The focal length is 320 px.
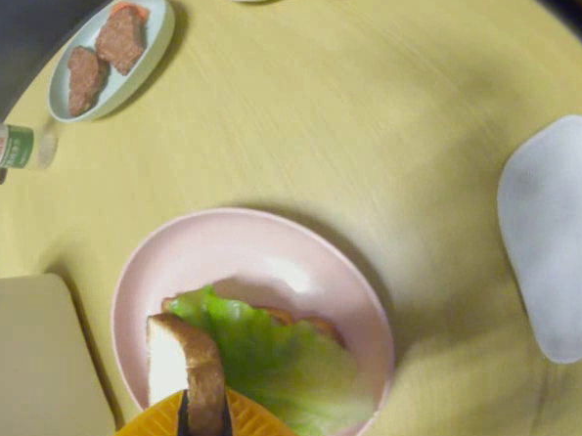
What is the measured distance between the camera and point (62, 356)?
21.9 cm

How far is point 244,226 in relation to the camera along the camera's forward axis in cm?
20.5

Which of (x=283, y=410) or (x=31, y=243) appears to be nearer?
(x=283, y=410)

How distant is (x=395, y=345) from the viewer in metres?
0.182

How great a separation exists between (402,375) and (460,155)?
0.535 feet

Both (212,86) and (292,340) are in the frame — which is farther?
(212,86)

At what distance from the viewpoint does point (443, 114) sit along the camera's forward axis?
0.190m

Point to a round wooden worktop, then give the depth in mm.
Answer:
(357,128), 210 mm

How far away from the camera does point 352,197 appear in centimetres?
20.5

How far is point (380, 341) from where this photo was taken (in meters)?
0.168

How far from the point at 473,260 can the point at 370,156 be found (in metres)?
0.098

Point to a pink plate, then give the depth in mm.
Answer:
(249,244), 210 mm

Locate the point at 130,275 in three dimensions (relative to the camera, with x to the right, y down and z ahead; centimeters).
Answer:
(-12.0, 4.8, 21.7)

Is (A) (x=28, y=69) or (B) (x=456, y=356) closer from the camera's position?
(B) (x=456, y=356)

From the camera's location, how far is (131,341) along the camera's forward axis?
0.218m

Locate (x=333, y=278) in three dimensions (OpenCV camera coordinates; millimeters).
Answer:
(26, 40, 189)

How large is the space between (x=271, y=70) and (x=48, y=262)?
0.357 meters

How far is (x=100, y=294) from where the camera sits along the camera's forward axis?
272 mm

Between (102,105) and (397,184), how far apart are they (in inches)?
10.74
